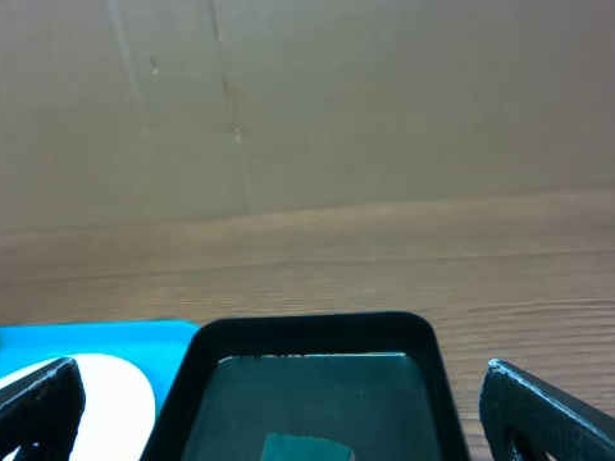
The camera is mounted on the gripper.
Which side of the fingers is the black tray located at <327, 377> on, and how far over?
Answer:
37 mm right
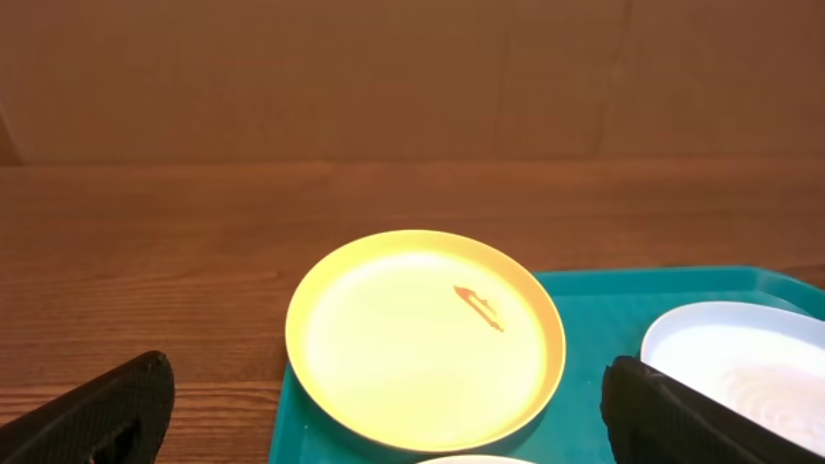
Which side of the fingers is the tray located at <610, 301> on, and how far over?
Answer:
179 mm right
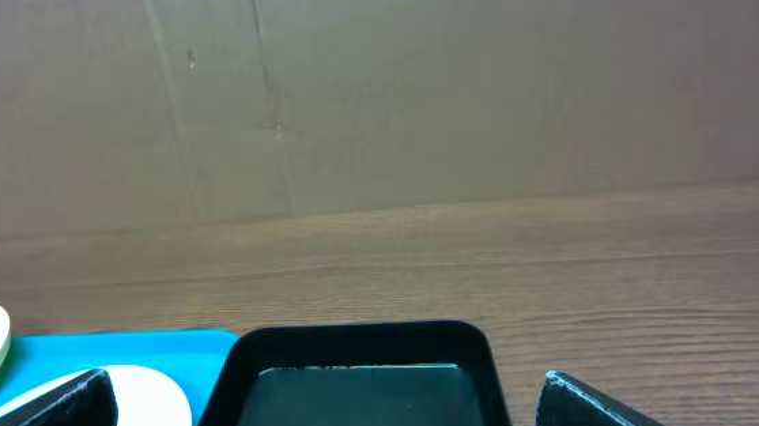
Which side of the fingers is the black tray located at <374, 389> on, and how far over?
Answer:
37 mm right
